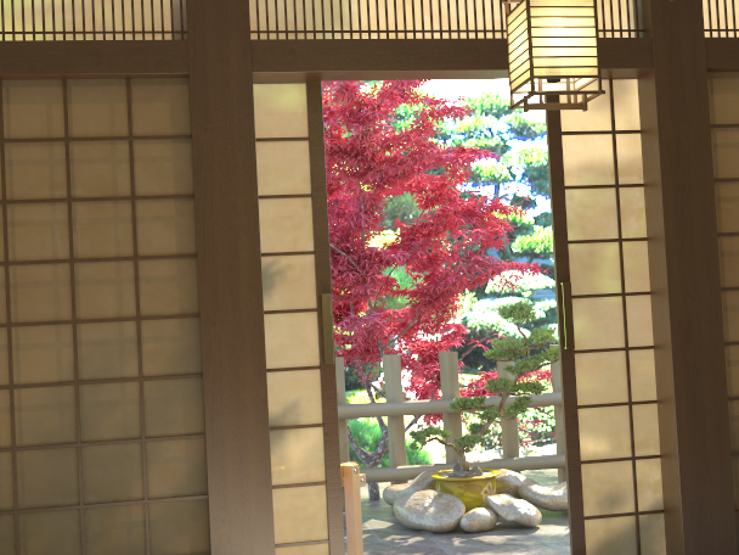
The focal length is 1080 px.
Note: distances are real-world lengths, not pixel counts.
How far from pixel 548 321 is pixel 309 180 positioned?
6866mm

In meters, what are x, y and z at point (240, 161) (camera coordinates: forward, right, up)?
(4.48, -0.54, 0.48)

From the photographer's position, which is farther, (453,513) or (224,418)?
(453,513)

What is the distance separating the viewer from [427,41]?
463 cm

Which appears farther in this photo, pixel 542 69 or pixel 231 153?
pixel 231 153

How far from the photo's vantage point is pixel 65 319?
14.5ft

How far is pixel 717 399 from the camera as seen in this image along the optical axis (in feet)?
15.7

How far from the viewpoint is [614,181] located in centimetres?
496

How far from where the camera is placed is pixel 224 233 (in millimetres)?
4456

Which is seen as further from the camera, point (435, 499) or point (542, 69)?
point (435, 499)

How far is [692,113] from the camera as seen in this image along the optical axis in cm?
481

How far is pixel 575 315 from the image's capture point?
490 cm

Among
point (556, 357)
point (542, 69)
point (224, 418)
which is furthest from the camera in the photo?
point (556, 357)

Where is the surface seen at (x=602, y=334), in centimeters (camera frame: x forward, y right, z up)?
(491, 106, -26)

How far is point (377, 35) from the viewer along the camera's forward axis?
15.4 ft

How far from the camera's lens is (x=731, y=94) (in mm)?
4946

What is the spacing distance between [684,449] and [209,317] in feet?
7.07

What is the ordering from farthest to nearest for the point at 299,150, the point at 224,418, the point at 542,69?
the point at 299,150 > the point at 224,418 > the point at 542,69

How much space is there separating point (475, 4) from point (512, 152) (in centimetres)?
657

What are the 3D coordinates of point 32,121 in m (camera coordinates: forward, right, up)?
(4.44, -1.38, 0.64)

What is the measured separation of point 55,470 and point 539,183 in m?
7.70

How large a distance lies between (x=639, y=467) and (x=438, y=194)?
3.75 meters

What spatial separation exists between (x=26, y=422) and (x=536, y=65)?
254 cm
